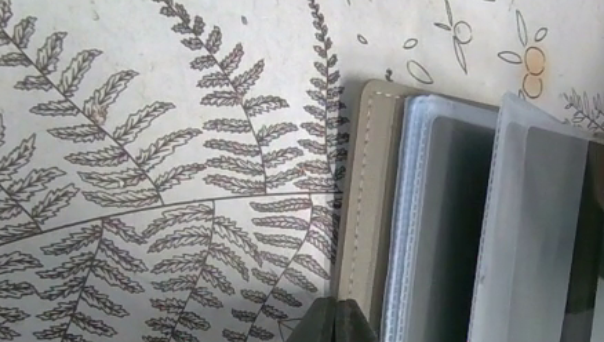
(1) How far is the point at [312, 306] away from the point at [104, 310]? Report lengths in millimetres. Roughly is fine. Number only.
Solution: 45
(2) How far from the camera would you say the point at [353, 301] is? Report lengths in millimetres. Roughly is fine. Number only.
Solution: 139
(3) Give the depth of the point at [312, 306] relative to the camera. Report lengths in millimetres. Roughly is fine. Number only.
Solution: 135
(4) Measure how far the point at [270, 301] and the point at [221, 117] are from each other. Report lengths in millimetres. Roughly is fine. Number only.
Solution: 45
(5) Which of the point at [549, 294] and the point at [104, 310] is at the front, depth-wise?
Solution: point at [104, 310]
(6) Say the depth of the point at [270, 301]. Report lengths in millimetres. Roughly is fine. Number only.
Solution: 142
(7) Please determine how far apart the point at [549, 294] and the point at [66, 157] are. Report lengths in millimetres. Roughly is fine. Number only.
Solution: 131
